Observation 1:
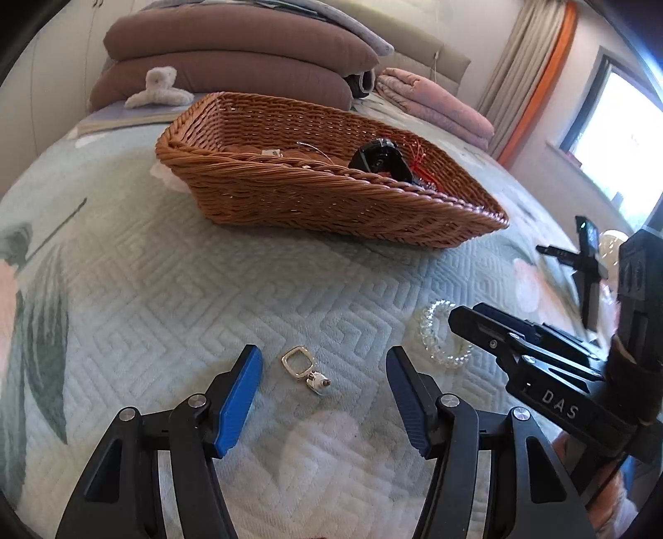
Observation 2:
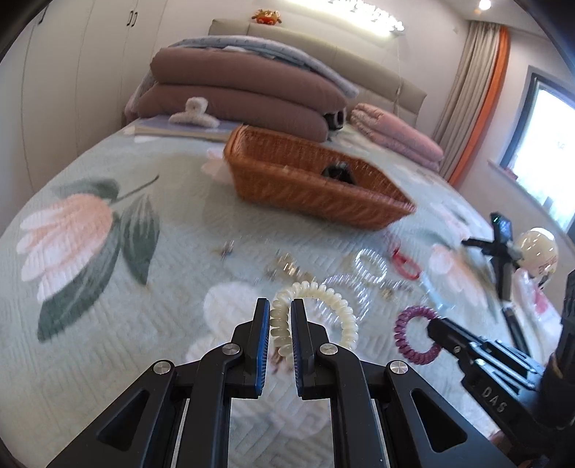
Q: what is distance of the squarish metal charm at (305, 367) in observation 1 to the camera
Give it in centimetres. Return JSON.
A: {"value_cm": 12}
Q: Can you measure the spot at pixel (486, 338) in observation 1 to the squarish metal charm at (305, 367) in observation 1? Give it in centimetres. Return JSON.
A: {"value_cm": 11}
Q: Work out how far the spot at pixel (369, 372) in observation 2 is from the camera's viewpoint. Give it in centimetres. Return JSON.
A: {"value_cm": 6}
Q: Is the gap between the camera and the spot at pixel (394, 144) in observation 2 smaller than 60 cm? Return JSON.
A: {"value": false}
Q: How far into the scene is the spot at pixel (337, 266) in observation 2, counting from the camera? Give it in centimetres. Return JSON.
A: {"value_cm": 25}
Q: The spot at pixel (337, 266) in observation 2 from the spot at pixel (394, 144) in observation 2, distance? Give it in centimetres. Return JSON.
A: {"value_cm": 130}
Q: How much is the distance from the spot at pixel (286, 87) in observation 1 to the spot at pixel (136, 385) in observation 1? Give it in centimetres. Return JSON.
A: {"value_cm": 56}
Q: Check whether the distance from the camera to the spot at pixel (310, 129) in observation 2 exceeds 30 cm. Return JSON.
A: {"value": true}
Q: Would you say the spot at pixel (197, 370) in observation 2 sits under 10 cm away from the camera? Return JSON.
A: {"value": true}
